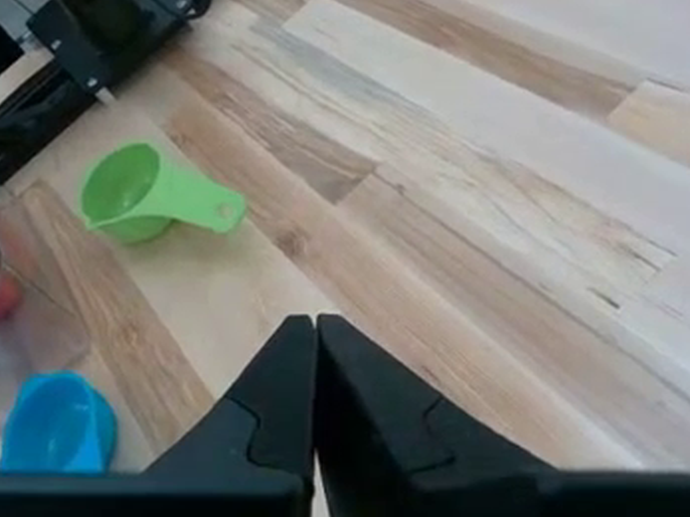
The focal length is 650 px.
How far away from the viewer does the spot at pixel (281, 52) sit? [inches]
Answer: The depth of the spot at pixel (281, 52) is 20.1 inches.
How far away from the viewer does the spot at pixel (517, 177) sit? [inches]
Answer: The depth of the spot at pixel (517, 177) is 14.8 inches.
How far away from the viewer does the spot at pixel (181, 245) sit? [inches]
Answer: The depth of the spot at pixel (181, 245) is 17.3 inches.
How far away from the viewer does the spot at pixel (573, 207) sit? [inches]
Answer: The depth of the spot at pixel (573, 207) is 14.0 inches.
How far away from the viewer does the spot at pixel (547, 26) sit? [inches]
Answer: The depth of the spot at pixel (547, 26) is 16.8 inches.
